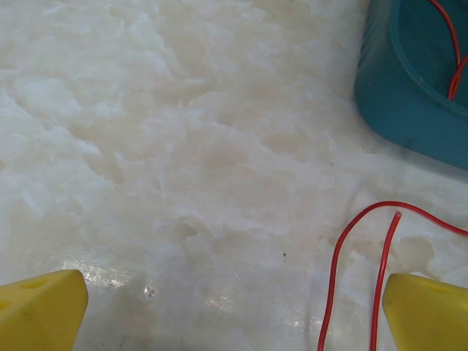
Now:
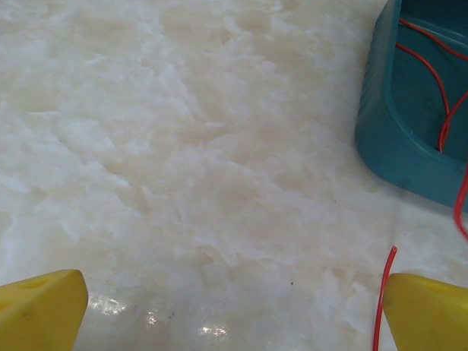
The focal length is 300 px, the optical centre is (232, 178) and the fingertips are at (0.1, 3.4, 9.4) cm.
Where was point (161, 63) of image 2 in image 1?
[133, 12]
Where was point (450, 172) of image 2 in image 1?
[463, 126]
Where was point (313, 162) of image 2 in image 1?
[307, 122]
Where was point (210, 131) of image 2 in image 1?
[191, 89]
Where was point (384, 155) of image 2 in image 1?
[387, 110]
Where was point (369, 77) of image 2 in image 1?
[371, 24]
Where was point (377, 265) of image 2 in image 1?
[378, 231]
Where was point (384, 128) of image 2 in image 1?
[389, 77]
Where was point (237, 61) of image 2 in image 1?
[221, 8]
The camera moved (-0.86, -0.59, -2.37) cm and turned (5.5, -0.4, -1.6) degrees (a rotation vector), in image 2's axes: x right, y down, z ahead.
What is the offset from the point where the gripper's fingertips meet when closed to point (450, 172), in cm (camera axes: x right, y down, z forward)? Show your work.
Match in image 1: (463, 126)
Lens distortion: small
With the camera's turn undone = (463, 126) rotated by (-5.5, 0.4, 1.6) degrees = (465, 161)
Shift in x = 465 - 450 = 15 px
Pixels from centre = 465 - 232 = 233 px
Depth = (focal length * move right - pixels from centre * move ahead) / shift = (300 * (-0.86) - 233 * (-2.37)) / 15 = (-258 - (-552.21)) / 15 = 294.21 / 15 = 19.6 cm
Right of the camera: about 14.5 cm
Down from the camera: about -0.3 cm
Offset = (right, down, depth) - fingertips = (14.5, -0.3, 19.6) - (0.1, 3.4, 9.4) = (14.4, -3.7, 10.2) cm
Between the fingers? no
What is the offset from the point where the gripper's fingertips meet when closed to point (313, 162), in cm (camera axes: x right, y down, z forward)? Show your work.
Match in image 1: (307, 122)
Lens distortion: small
With the camera's turn undone = (307, 122) rotated by (-5.5, 0.4, 1.6) degrees = (309, 153)
Shift in y = 153 - 162 = -9 px, too small to triangulate
Depth: about 24.7 cm
Right of the camera = (x - centre x) * depth / focal length = (313 - 232) * 24.7 / 300 = 6.7 cm
Down from the camera = (y - centre y) * depth / focal length = (162 - 178) * 24.7 / 300 = -1.3 cm
Offset = (right, down, depth) - fingertips = (6.7, -1.3, 24.7) - (0.1, 3.4, 9.4) = (6.6, -4.7, 15.3) cm
Between the fingers? no
